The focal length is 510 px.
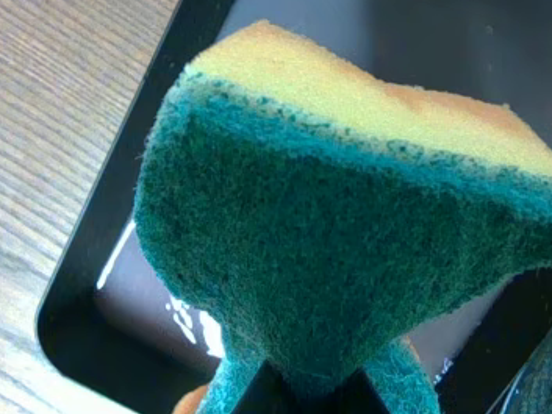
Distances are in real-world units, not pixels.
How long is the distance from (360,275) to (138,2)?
0.196m

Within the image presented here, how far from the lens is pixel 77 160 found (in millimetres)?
246

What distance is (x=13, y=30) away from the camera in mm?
235

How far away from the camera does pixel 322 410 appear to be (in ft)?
0.279

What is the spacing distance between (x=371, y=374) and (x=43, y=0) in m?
0.220

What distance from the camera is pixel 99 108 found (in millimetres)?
239

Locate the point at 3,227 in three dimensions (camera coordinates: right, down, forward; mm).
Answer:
(-134, 10, 260)

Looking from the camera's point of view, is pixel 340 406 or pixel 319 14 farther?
pixel 319 14

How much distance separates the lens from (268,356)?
0.085 m

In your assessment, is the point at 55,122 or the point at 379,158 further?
the point at 55,122

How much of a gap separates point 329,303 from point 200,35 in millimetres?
163

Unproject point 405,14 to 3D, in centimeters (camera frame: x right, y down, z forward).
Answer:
(5.5, -8.1, 21.1)

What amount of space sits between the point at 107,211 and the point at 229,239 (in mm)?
164

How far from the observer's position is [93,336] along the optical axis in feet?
0.823

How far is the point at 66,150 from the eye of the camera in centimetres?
24.6

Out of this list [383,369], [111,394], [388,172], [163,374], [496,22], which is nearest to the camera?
[388,172]

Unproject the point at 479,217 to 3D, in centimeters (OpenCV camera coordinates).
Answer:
(2.7, 0.1, 6.6)

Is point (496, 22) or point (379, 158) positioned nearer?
point (379, 158)

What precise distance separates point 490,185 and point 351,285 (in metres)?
0.024

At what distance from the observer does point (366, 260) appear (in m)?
0.071

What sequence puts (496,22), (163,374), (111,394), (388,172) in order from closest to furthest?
(388,172)
(496,22)
(111,394)
(163,374)

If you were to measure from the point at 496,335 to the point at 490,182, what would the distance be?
0.187 metres

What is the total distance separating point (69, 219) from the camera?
254 mm
